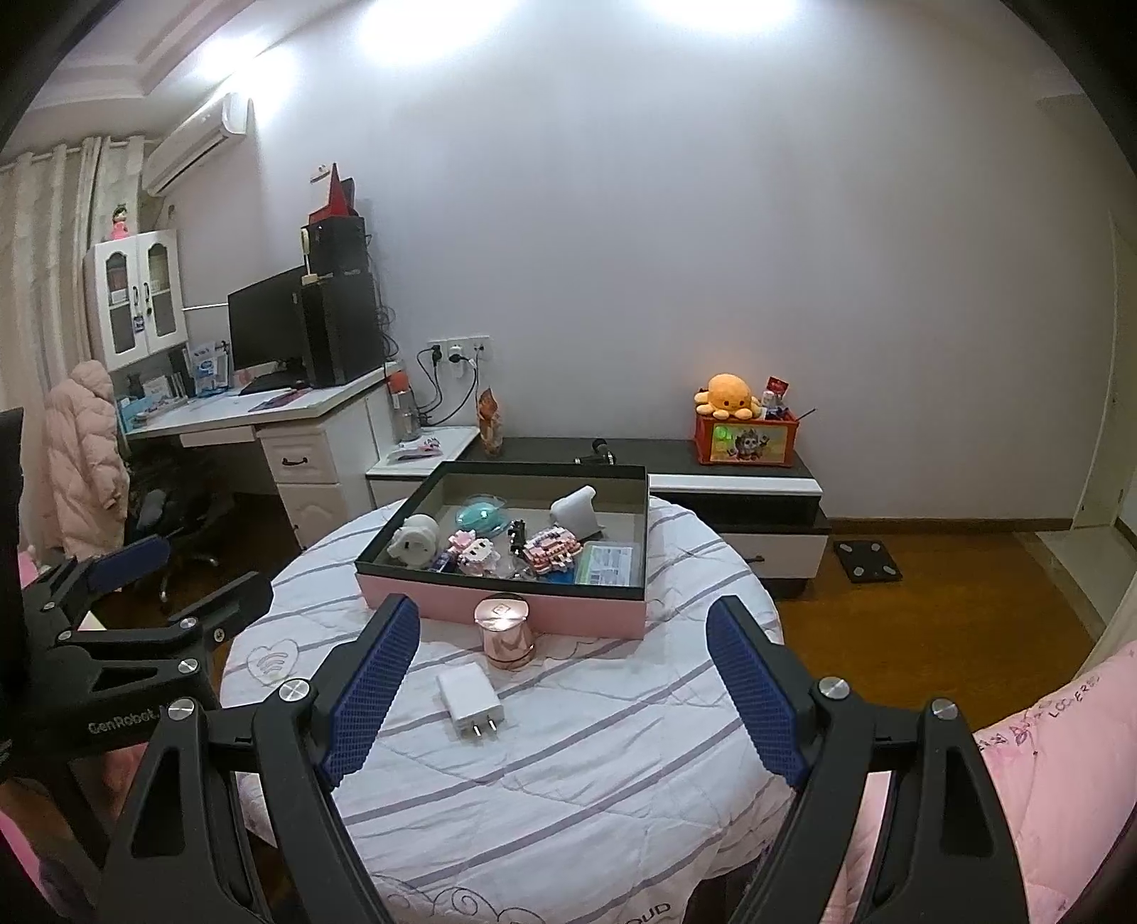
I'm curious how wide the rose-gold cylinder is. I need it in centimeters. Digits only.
4.1
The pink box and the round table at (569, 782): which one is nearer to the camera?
round table
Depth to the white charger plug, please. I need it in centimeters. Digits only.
30.3
